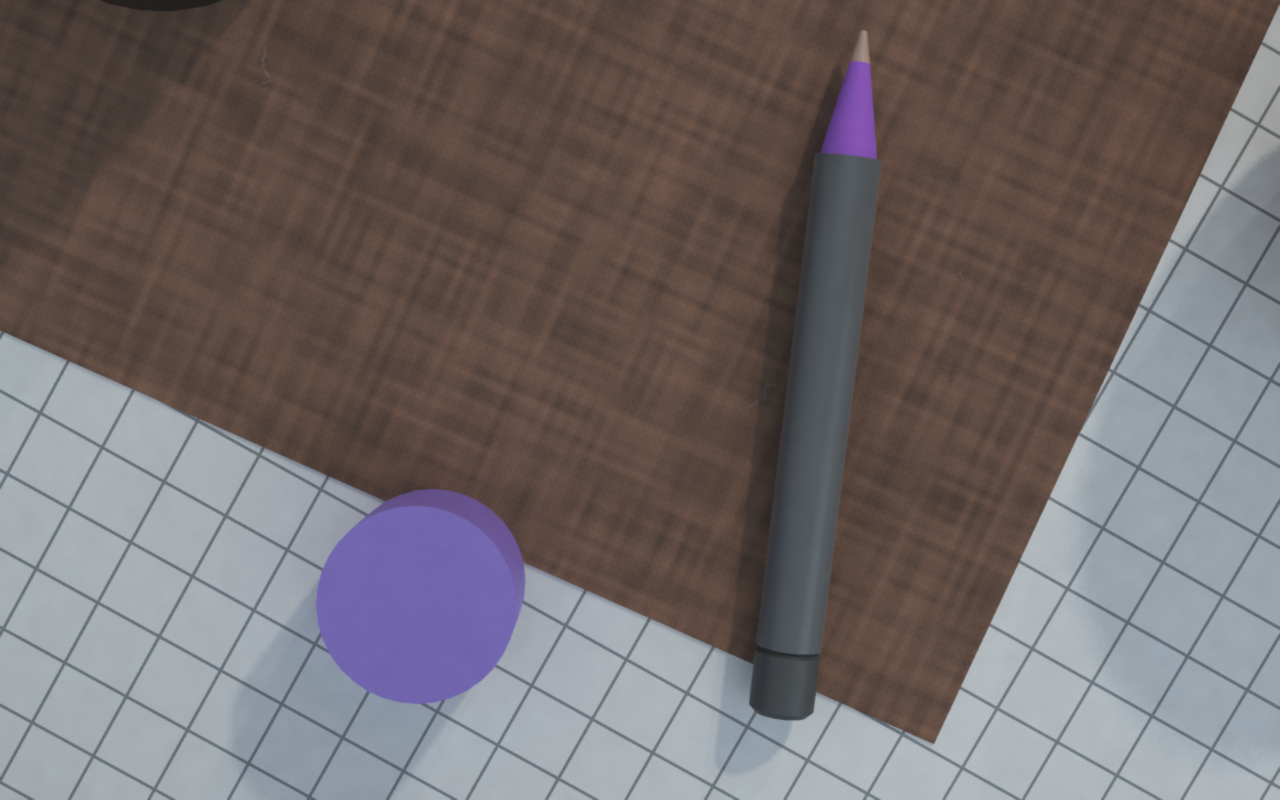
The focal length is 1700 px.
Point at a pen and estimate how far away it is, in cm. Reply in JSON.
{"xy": [818, 403], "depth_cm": 27.1}
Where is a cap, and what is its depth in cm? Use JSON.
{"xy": [421, 596], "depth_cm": 26.2}
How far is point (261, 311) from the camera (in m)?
0.281
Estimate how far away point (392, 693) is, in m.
0.263
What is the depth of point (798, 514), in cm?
27.3
